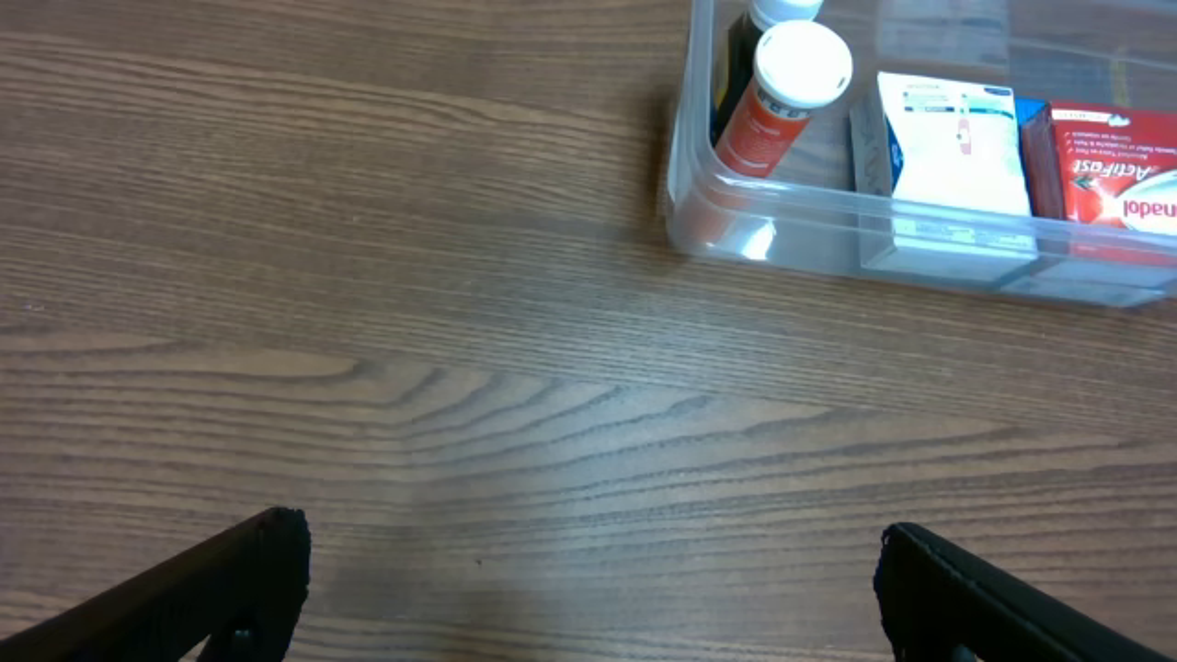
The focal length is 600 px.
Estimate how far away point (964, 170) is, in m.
0.319
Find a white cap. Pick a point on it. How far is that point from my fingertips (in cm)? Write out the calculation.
Where the fingertips would meet: at (585, 544), depth ≈ 9.5 cm
White cap: at (802, 52), depth ≈ 20.6 cm
Ahead = object depth - fingertip depth = 20.6 - 9.5 = 11.1 cm
Right of the fingertips ≈ 7.4 cm
Down from the fingertips ≈ -13.1 cm
Straight-line distance = sqrt(ahead^2 + right^2 + down^2) = sqrt(11.1^2 + 7.4^2 + (-13.1)^2) = 18.7 cm
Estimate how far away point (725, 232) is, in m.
0.287
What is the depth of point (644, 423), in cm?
31.0
